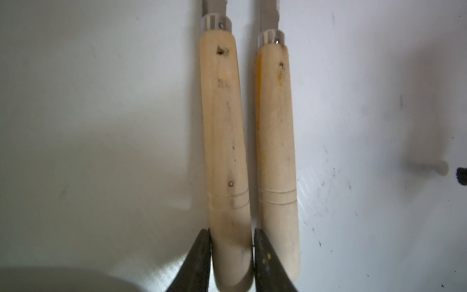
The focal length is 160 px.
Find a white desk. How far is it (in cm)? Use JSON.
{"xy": [101, 126], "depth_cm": 8.2}
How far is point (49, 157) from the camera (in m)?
0.08
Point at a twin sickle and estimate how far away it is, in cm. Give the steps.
Position in the image: (274, 126)
Edges: (256, 142), (294, 140)
Size in pixels = sqrt((294 - 256)**2 + (142 - 140)**2) = 38 px
True size ~ 2.3 cm
Depth = focal length * true size / size in pixels = 160 * 2.3 / 38 = 9.7 cm
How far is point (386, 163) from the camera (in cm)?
15.1
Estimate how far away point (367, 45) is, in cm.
13.7
